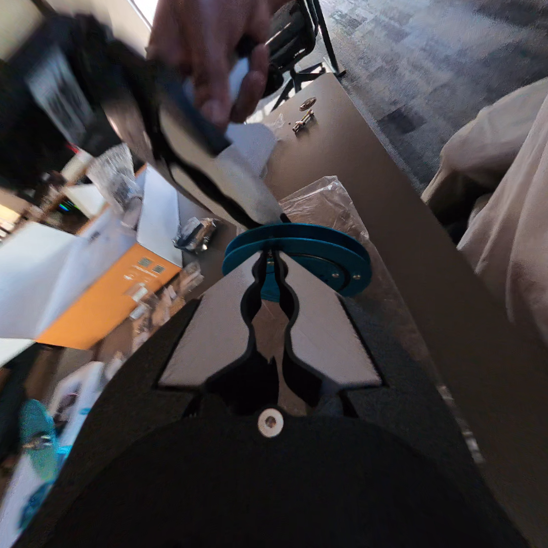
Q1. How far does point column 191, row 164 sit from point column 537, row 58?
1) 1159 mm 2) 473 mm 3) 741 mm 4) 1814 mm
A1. 4

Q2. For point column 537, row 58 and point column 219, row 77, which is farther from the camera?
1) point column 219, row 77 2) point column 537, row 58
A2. 2

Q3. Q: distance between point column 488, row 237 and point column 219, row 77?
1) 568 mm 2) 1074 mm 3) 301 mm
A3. 3

